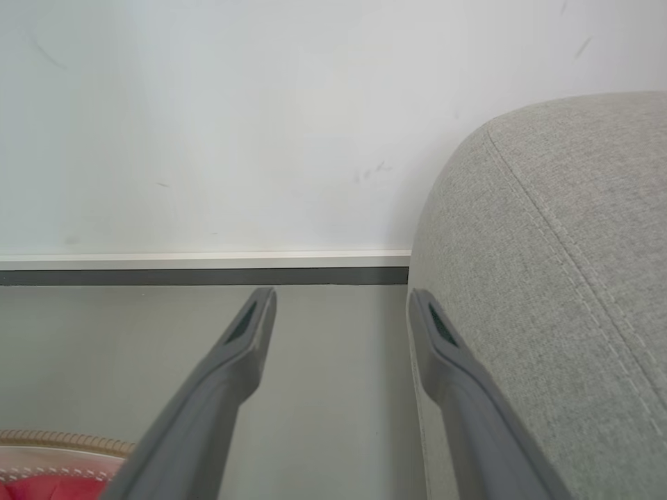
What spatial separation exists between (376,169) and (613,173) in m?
0.314

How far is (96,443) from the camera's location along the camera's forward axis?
0.251m

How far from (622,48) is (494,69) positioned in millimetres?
133

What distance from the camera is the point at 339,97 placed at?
402 millimetres

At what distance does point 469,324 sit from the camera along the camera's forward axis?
0.574 feet

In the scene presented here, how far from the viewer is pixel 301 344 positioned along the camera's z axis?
495 mm

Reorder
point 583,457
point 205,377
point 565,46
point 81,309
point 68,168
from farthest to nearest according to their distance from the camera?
1. point 81,309
2. point 68,168
3. point 565,46
4. point 583,457
5. point 205,377

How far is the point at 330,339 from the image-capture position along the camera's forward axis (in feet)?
1.636

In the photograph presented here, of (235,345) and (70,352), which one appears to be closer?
(235,345)

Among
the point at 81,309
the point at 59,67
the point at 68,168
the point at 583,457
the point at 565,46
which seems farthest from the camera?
the point at 81,309

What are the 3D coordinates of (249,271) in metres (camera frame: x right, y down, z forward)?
(-0.144, 0.036, 0.582)

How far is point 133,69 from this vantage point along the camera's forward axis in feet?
1.297

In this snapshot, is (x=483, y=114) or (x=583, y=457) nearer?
(x=583, y=457)

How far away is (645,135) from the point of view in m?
0.174

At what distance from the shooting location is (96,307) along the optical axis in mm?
566

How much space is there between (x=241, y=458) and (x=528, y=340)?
36.3 centimetres

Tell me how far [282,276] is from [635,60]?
1.757ft

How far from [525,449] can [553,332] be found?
0.088 metres

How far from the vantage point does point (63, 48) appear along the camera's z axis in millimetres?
384

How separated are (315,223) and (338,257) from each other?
2.62 inches

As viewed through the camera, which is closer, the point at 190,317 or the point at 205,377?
the point at 205,377

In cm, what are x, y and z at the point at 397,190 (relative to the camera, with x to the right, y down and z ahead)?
(8.7, -8.2, 47.4)

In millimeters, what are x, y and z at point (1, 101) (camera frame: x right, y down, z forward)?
(-410, -184, 424)
